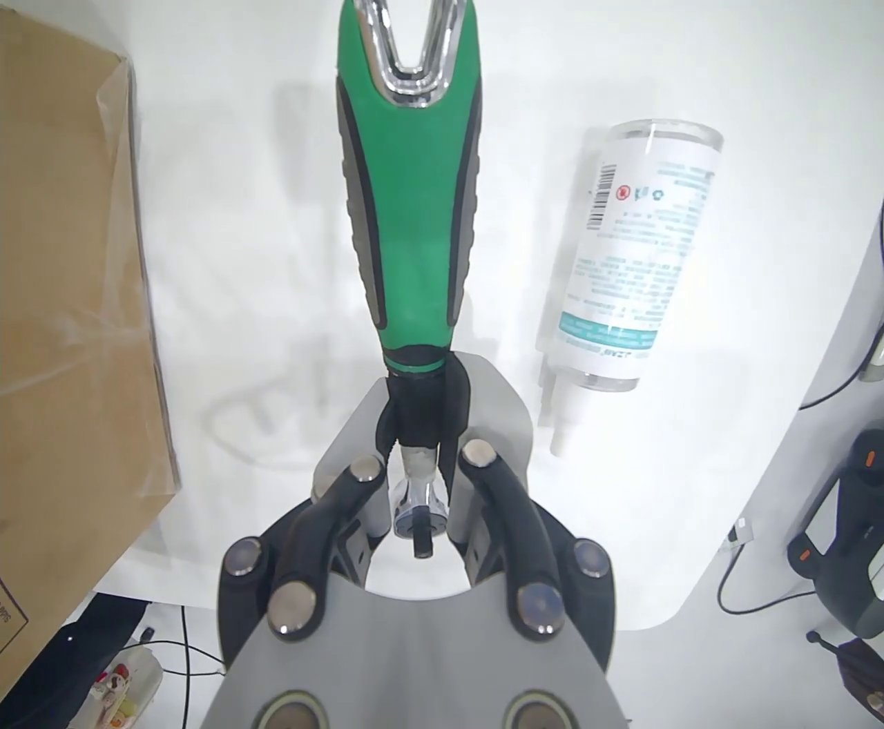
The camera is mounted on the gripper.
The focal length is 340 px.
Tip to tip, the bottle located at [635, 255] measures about twelve centimetres.
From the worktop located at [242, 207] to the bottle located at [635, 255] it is sixteen centimetres.
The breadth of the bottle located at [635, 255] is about four centimetres.
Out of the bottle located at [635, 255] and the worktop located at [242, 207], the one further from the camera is the worktop.
